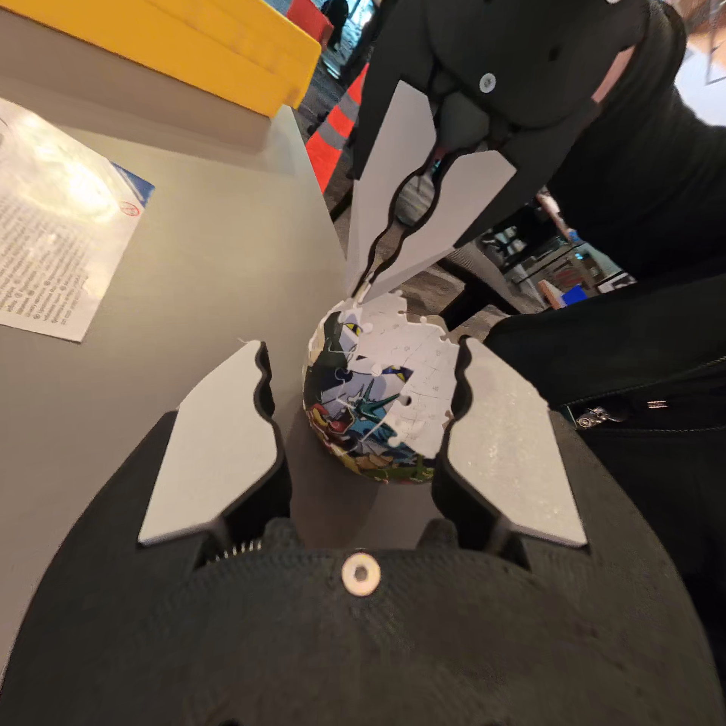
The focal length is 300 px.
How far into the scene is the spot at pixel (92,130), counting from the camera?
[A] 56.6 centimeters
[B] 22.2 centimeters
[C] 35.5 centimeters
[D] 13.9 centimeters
B
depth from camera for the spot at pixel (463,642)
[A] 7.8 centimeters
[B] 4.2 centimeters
B
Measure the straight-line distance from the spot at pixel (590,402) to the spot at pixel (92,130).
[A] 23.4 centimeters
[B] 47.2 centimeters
B
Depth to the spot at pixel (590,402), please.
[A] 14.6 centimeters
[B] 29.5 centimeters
B
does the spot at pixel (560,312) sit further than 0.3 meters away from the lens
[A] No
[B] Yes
B
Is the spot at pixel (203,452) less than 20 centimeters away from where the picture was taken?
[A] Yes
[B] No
A
